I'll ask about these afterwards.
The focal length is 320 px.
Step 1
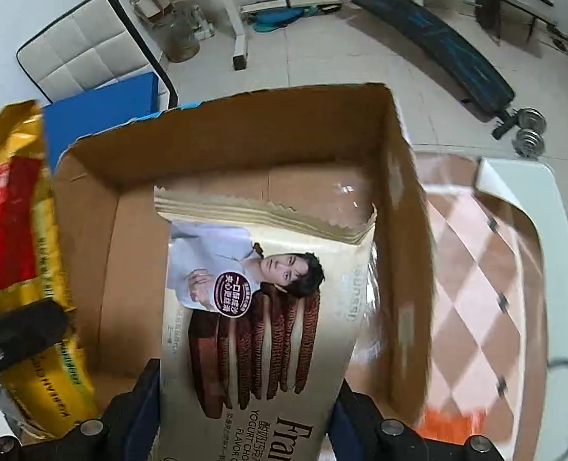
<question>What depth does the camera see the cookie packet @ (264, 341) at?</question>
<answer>8.7cm.</answer>
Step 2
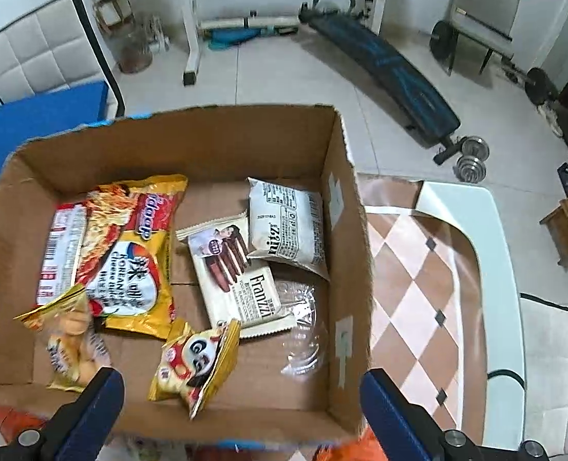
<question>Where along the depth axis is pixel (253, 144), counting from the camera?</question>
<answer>29.9cm.</answer>
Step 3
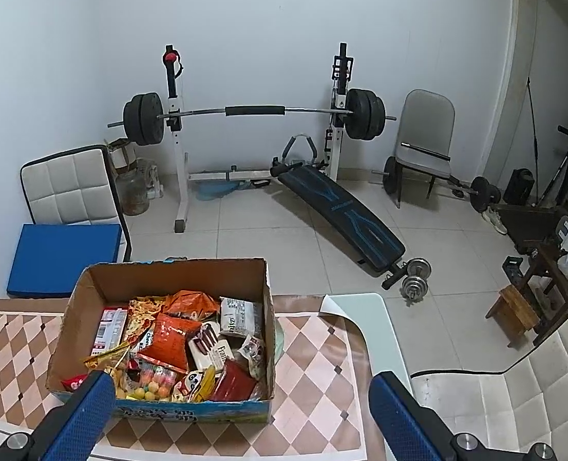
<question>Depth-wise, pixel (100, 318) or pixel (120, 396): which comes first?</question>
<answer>Pixel (120, 396).</answer>
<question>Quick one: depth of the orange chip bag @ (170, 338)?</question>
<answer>44.8cm.</answer>
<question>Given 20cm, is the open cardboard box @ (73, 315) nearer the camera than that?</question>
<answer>No.</answer>
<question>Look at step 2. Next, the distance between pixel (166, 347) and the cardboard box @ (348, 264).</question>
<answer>16.5cm.</answer>
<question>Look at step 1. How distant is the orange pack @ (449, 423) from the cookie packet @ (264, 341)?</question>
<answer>25.4cm.</answer>
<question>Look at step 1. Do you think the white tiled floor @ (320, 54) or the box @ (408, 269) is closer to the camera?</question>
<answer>The box.</answer>
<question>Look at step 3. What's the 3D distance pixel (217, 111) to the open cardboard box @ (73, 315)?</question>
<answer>156.4cm.</answer>
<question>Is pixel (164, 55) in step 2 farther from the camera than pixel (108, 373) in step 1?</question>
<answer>Yes.</answer>
